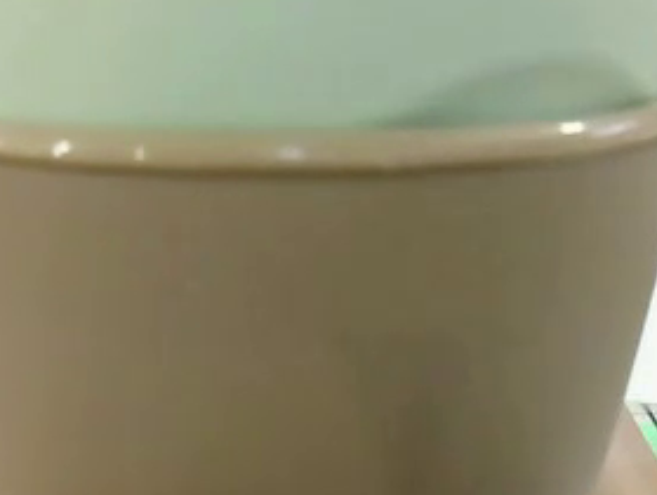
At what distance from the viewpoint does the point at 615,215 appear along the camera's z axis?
2.56 inches

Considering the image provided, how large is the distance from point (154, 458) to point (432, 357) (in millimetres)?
23

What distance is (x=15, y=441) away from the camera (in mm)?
70

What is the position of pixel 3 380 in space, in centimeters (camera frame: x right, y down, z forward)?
(-2.7, 1.1, 6.7)

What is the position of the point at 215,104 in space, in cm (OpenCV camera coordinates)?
(-0.8, -1.0, 5.8)

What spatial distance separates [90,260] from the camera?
59mm

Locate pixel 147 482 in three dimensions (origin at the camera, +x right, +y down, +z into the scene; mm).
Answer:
(-14, 19, 66)

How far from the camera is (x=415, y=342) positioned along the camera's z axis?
0.203 ft

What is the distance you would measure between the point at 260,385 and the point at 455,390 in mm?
15

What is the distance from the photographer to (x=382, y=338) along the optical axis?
61 mm

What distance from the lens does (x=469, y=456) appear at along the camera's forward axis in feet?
0.23

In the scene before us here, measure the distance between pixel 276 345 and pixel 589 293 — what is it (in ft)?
0.09

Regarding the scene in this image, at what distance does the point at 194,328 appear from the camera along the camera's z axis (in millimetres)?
60

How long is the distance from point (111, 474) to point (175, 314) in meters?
0.02

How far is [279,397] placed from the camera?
0.06 meters

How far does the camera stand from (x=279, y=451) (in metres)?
0.06

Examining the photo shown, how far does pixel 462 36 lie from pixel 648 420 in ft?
2.74

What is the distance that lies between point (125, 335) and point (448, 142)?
0.088 feet
